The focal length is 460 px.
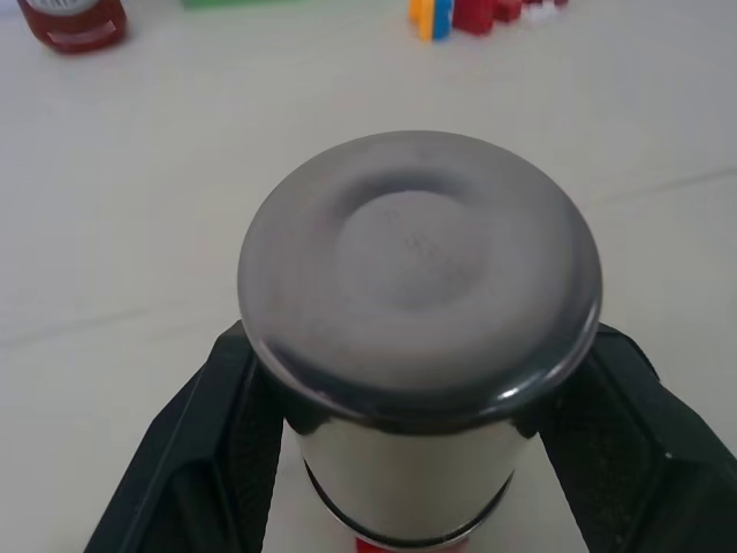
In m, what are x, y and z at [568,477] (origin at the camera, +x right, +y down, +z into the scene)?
(0.033, 0.033, 0.074)

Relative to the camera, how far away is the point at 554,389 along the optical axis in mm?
61

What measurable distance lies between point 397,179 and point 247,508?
55mm

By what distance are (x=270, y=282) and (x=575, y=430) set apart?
0.053 metres

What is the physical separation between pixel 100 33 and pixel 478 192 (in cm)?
34.0

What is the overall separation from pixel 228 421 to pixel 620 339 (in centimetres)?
5.9

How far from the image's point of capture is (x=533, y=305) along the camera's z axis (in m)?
0.060

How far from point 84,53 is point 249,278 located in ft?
1.124

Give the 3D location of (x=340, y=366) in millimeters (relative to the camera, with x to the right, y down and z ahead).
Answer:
(-4, 11, 57)

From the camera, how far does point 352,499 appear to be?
7.9 centimetres

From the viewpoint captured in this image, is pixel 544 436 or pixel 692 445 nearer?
pixel 692 445

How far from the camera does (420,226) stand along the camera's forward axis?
0.220 ft

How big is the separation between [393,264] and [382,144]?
2.3cm

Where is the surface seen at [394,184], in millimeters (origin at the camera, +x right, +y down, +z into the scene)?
(4, -15, 71)

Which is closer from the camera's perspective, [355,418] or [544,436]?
[355,418]

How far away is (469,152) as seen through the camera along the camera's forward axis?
7.4cm

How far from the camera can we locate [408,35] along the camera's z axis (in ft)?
1.041

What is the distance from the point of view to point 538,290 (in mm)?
61

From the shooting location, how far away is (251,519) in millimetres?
69

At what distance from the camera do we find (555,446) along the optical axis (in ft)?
0.252
